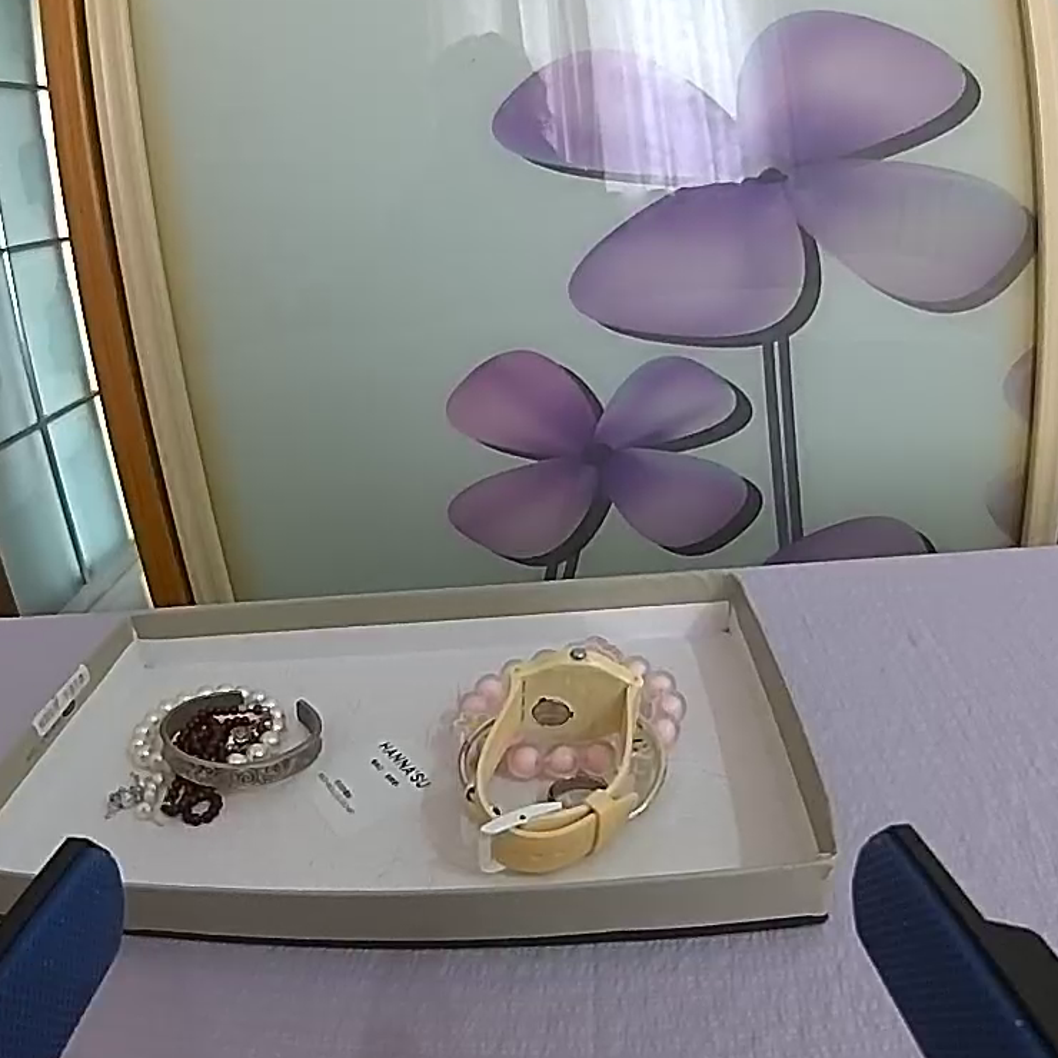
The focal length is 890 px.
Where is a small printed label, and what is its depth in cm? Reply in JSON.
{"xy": [376, 784], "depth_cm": 32.1}
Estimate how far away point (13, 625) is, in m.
0.495
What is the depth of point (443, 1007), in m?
0.225
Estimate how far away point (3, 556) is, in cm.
200.7
